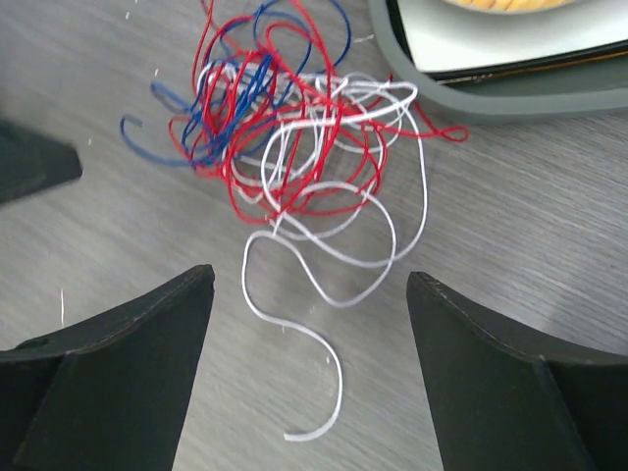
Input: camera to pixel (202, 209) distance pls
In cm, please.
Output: ~26.6 cm.
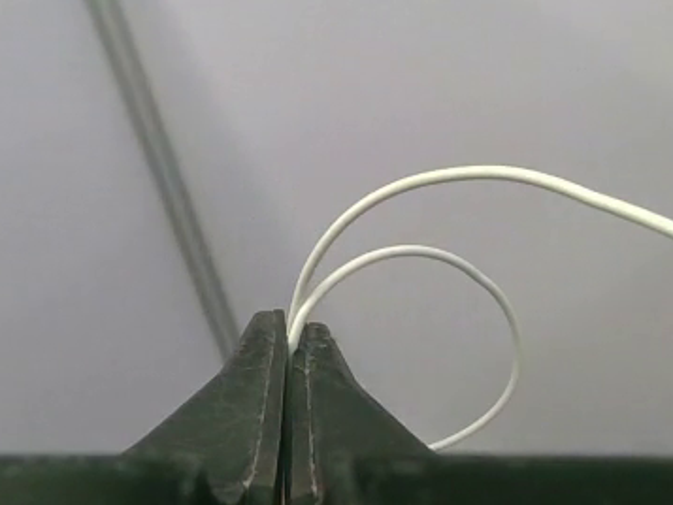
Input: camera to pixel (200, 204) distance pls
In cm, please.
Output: ~91.4 cm.
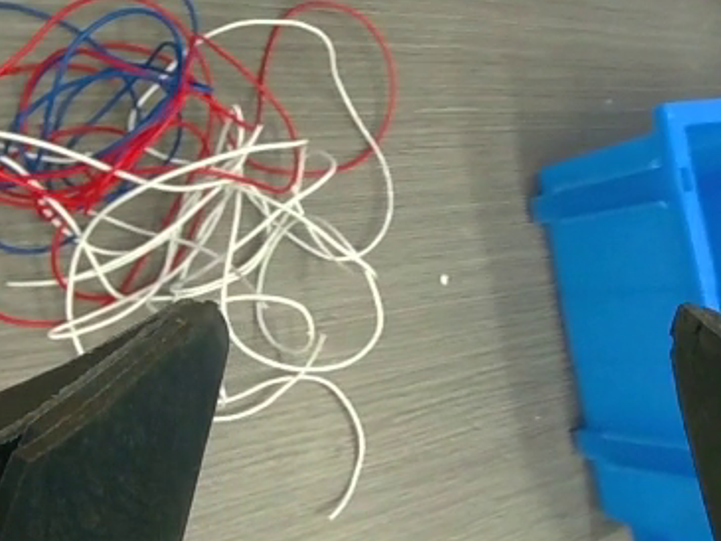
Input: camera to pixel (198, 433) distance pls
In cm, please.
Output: ~14.3 cm.
